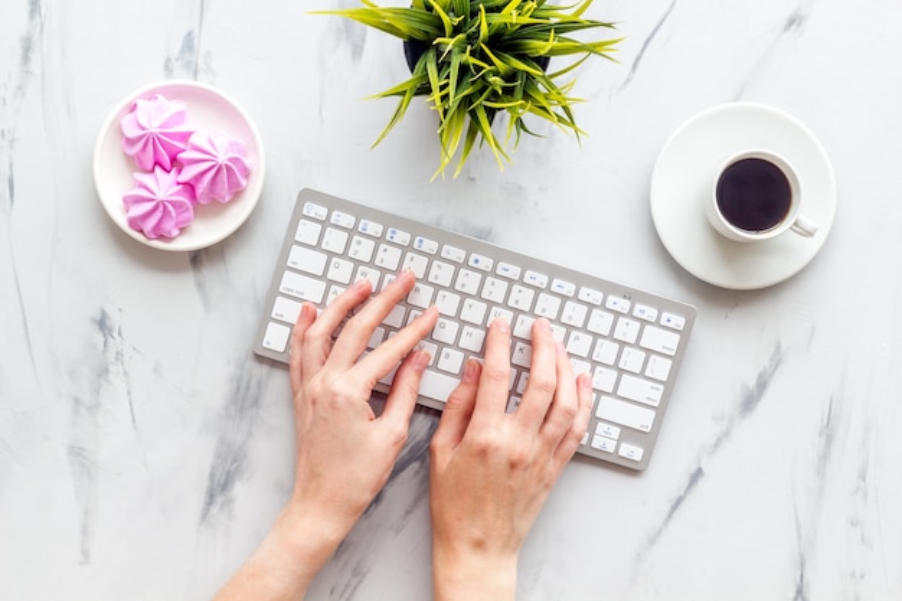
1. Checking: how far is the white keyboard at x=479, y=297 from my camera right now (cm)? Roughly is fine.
Depth: 87 cm.
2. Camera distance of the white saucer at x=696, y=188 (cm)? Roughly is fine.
It's roughly 87 cm from the lens.
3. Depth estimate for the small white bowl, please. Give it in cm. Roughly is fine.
It's 86 cm away.
